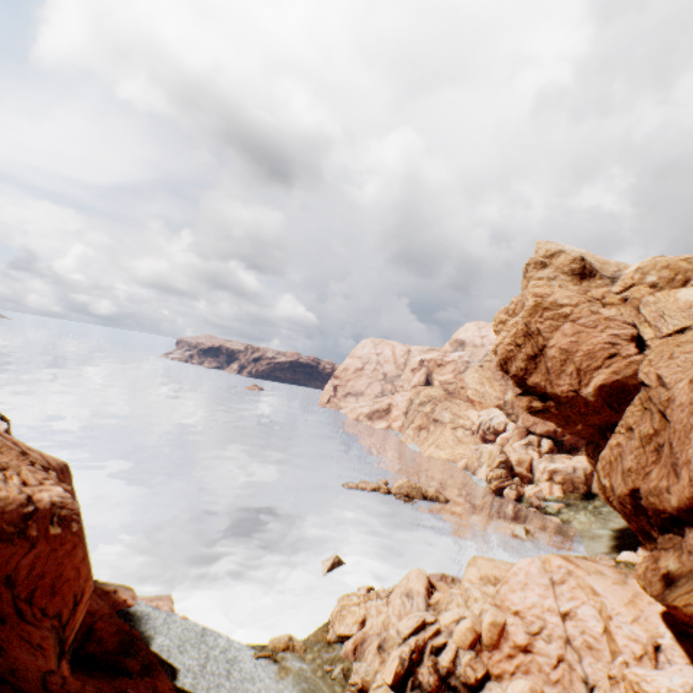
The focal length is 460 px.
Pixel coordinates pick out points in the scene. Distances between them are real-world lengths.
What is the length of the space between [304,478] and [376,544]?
2328 cm

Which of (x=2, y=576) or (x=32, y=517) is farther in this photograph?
(x=32, y=517)

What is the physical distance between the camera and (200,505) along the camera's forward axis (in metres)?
55.8

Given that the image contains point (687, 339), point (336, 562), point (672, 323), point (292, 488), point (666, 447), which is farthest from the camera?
point (292, 488)

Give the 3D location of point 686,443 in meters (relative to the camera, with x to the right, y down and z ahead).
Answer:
(14.76, 4.22, 20.02)

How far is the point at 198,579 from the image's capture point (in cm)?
3978

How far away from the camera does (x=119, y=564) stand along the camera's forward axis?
39887 mm

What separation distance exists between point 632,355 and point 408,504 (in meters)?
38.0

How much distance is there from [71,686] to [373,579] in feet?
132

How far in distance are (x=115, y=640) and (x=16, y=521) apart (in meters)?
16.6

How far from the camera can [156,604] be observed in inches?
1386

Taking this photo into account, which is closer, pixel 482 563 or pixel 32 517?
pixel 32 517

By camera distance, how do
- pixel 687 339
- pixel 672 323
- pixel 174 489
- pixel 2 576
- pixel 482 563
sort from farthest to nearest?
pixel 174 489, pixel 672 323, pixel 482 563, pixel 687 339, pixel 2 576

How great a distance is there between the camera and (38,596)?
37.9 feet

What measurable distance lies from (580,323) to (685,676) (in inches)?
1538

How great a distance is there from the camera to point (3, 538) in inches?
429

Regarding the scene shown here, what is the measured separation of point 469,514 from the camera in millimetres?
70810

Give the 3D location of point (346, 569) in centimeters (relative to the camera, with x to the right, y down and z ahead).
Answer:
(1, 2216, 4624)

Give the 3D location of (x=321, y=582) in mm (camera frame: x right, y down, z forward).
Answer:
(-2251, 21730, 42875)

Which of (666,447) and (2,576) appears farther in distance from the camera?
(666,447)

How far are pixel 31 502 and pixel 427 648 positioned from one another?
84.7 feet

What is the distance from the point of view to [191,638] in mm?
31103

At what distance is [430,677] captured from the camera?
28.0 metres
